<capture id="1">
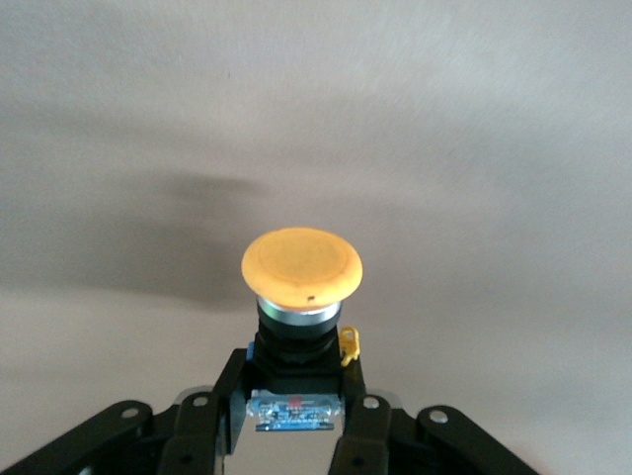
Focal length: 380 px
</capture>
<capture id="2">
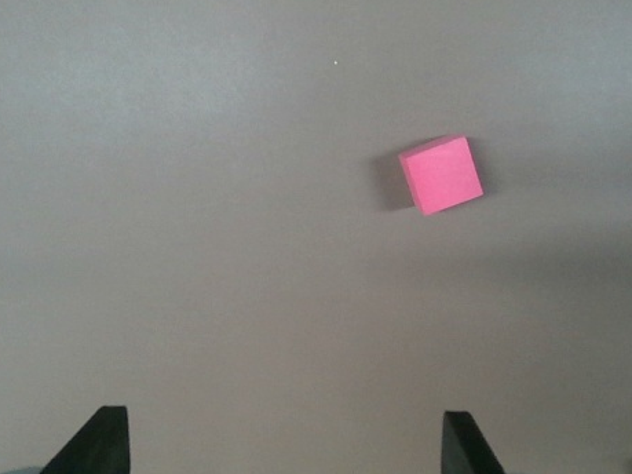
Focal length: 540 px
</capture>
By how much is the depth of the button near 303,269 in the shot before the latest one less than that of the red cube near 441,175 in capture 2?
38.6 cm
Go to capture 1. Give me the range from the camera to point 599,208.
24.1 cm
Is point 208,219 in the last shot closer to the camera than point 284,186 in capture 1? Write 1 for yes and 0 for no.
0
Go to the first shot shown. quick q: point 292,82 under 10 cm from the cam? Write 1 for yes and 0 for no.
0
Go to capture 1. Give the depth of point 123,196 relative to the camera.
19.4 cm
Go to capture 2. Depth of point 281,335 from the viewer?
61.1 cm
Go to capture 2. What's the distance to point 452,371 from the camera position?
61.1 cm
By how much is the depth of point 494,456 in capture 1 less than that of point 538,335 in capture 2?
50.4 cm
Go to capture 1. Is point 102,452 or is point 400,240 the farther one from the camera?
point 400,240
